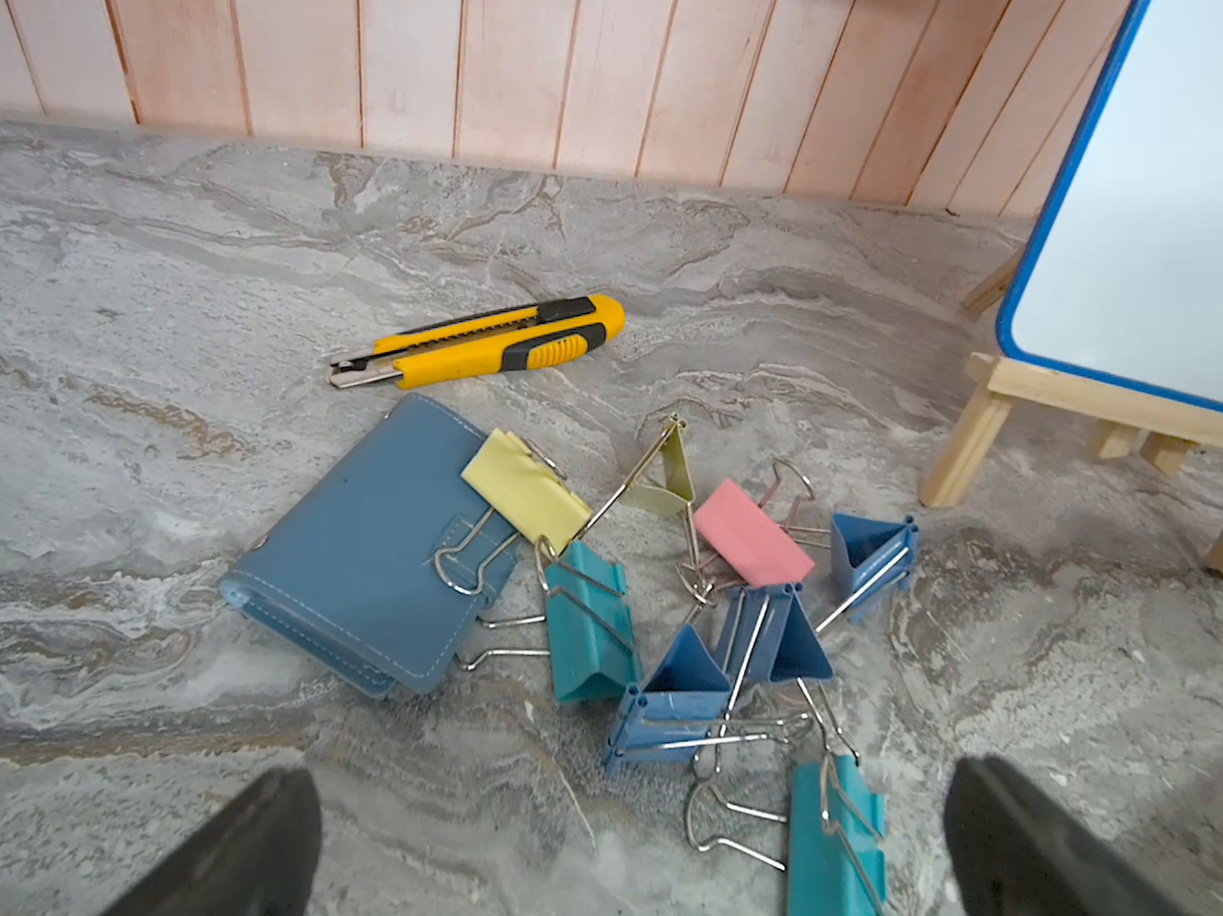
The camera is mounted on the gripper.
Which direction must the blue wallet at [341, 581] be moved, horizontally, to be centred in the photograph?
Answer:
right
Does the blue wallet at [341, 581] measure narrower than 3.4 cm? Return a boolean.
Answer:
false
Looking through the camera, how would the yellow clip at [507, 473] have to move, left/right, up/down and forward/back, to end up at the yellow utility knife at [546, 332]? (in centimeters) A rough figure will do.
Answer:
1 to the right, then 6 up, then 8 forward
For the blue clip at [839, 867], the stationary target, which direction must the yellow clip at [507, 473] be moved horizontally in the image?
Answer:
right
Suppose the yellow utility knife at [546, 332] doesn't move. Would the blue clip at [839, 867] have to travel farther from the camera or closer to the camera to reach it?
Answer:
farther
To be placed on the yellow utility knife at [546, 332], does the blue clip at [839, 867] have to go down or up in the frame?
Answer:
up
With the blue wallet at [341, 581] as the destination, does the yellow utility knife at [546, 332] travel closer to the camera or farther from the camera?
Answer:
closer
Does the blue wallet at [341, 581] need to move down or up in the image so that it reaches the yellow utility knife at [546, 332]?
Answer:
up
